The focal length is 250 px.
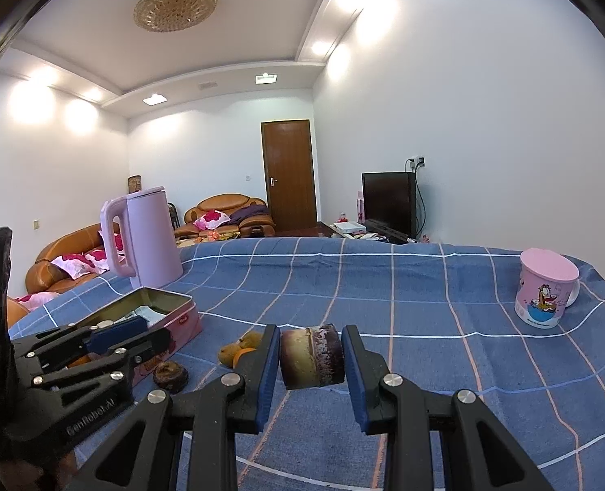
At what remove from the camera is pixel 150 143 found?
372.2 cm

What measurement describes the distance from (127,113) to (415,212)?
4.934 meters

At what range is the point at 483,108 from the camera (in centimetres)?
87.3

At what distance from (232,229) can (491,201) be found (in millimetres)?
2919

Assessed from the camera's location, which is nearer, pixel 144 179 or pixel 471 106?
pixel 471 106

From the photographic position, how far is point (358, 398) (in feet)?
0.228

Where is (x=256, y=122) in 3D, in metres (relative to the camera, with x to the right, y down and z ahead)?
(-0.834, -2.230, 4.057)

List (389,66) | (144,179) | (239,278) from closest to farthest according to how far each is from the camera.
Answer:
1. (239,278)
2. (389,66)
3. (144,179)

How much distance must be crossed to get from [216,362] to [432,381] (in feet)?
0.737

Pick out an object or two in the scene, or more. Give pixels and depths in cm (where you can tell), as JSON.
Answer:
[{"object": "blue checked tablecloth", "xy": [428, 313], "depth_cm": 29.9}, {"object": "pink cartoon mug", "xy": [546, 288]}, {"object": "cut half fruit", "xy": [312, 361], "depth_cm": 10.3}]

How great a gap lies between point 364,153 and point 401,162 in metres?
0.724

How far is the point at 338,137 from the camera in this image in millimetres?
3124

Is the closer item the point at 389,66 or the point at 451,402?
the point at 451,402

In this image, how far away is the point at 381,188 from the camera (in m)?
1.864

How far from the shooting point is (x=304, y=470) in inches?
4.65

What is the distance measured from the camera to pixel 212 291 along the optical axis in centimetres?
43.1

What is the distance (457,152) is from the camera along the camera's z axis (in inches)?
45.48

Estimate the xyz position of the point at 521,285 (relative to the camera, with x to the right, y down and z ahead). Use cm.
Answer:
(30.5, 4.7, 24.4)
